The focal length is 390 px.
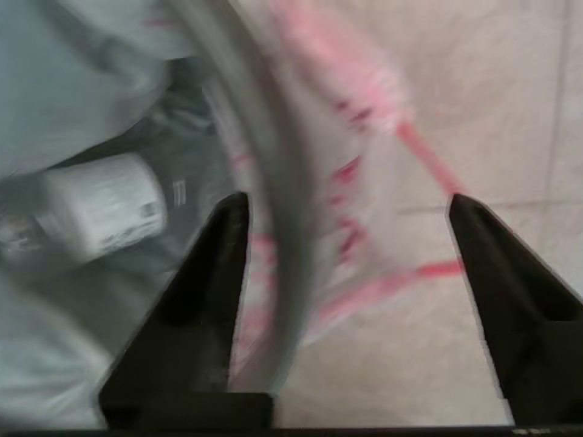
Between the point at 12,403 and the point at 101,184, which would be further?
the point at 101,184

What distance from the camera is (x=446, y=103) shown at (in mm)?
356

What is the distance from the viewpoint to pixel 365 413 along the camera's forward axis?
524 millimetres

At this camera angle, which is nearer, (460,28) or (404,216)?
(460,28)

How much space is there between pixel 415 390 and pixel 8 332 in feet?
1.477

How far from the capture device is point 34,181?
0.804ft

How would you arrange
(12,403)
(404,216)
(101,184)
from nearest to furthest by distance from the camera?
(12,403) < (101,184) < (404,216)

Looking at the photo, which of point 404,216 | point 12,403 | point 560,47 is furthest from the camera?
point 404,216

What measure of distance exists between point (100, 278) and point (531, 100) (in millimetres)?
382

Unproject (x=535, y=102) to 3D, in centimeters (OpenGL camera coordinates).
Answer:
(22.3, 10.6, -34.0)

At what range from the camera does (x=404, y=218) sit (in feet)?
1.344

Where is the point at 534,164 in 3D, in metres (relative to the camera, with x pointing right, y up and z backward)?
(0.235, 0.053, -0.361)

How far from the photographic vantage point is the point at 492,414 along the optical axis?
490 mm

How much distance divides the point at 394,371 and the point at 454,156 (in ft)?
0.928

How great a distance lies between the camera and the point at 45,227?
0.245 metres

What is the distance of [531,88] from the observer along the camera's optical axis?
336 mm

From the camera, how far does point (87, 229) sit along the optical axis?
0.254 m

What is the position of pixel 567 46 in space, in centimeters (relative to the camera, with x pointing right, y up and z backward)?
(23.7, 14.8, -31.7)

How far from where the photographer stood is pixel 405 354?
476mm

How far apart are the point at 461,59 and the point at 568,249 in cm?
22.9

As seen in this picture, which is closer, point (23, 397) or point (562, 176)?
point (23, 397)

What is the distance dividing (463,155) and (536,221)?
0.107 metres

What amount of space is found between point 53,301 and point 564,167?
0.429 metres
